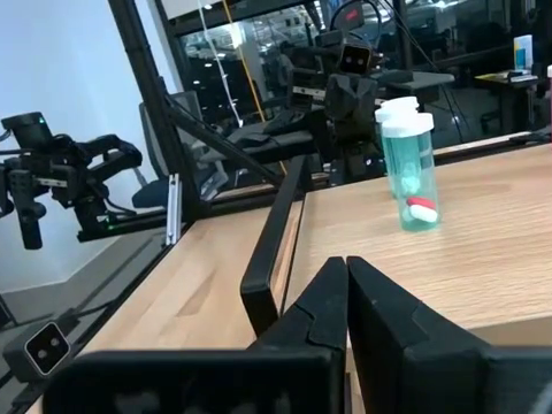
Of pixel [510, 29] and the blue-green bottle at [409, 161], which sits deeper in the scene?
That would be pixel [510, 29].
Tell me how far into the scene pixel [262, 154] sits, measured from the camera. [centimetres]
I'd estimate 112 centimetres.
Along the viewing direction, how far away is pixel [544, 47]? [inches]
I'd say 78 inches.
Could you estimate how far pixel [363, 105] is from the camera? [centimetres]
53 centimetres, roughly.
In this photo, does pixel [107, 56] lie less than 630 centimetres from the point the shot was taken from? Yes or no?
yes
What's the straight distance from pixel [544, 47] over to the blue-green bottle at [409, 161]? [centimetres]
Straight line: 246 centimetres.
